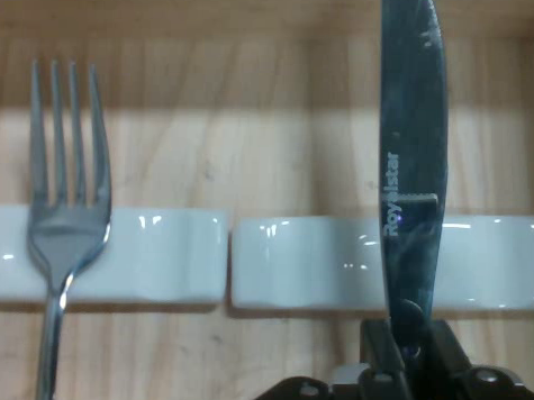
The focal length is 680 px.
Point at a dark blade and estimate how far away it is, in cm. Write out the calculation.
Pixel: (413, 102)
Opposite edges: (380, 156), (445, 156)
Size in pixels = 445 − 380 = 65 px
Physical size ≈ 1.6 cm
Depth = focal length × physical size ÷ size in pixels = 680 × 1.6 ÷ 65 = 16.7 cm
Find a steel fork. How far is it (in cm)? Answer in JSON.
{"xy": [69, 234], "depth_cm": 22.9}
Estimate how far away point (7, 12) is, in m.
0.237
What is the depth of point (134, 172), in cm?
24.6
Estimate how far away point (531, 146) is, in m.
0.250
